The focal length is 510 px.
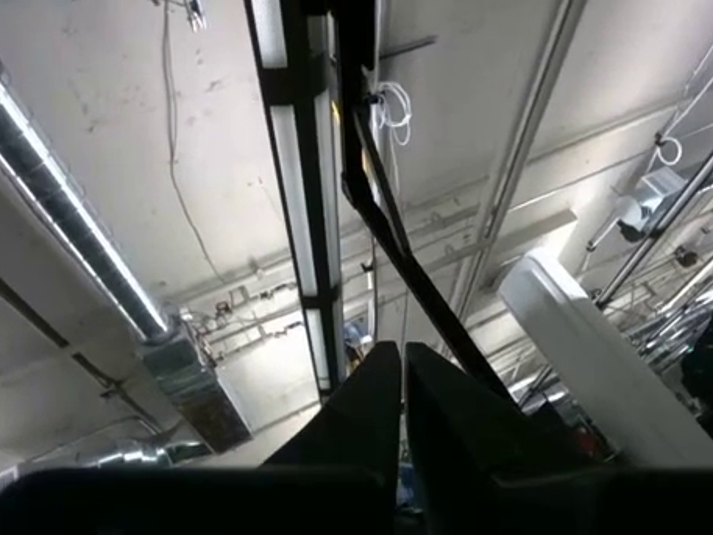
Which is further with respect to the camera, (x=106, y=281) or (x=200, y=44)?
(x=106, y=281)

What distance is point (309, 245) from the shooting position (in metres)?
2.059

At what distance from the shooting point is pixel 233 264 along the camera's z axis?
310.2 cm

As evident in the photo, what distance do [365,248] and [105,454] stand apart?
2508mm

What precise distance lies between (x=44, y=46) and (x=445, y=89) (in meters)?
1.840

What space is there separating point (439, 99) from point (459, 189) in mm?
887

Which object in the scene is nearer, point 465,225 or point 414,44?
point 414,44

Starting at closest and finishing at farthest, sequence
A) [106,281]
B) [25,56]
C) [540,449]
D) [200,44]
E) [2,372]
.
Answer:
[540,449]
[25,56]
[200,44]
[106,281]
[2,372]

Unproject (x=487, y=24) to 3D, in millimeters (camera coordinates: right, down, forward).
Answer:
(638, -1185, 2468)

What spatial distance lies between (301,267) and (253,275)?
3.750 ft

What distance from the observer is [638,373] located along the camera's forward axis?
11.875ft

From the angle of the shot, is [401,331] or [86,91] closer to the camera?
[86,91]

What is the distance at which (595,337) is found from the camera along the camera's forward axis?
3.810 metres

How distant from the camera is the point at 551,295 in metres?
4.141

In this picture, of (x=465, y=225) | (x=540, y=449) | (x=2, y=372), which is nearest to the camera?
(x=540, y=449)

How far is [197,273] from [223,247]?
9.35 inches

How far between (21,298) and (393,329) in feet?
8.397

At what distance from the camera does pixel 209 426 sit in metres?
3.889

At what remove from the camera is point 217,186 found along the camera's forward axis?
8.437ft

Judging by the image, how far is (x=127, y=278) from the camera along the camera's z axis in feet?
8.086

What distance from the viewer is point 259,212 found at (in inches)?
112.94

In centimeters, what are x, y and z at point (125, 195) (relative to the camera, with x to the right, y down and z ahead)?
(-107.7, -33.4, 235.5)

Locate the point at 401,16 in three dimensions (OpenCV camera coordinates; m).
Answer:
(0.203, -1.128, 2.280)
